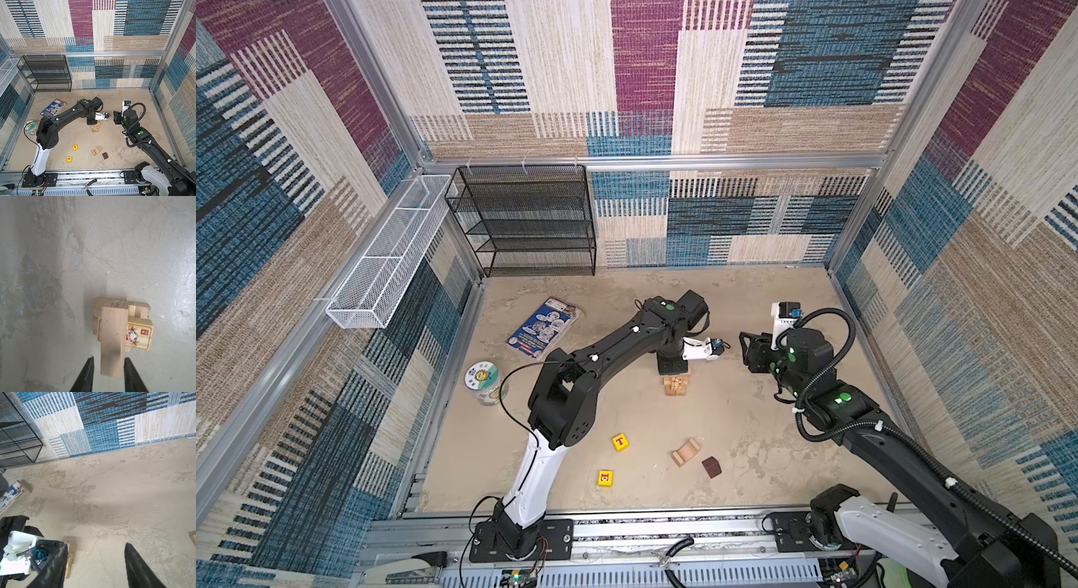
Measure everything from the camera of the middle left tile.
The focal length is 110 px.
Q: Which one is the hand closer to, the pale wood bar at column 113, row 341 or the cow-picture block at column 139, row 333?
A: The pale wood bar.
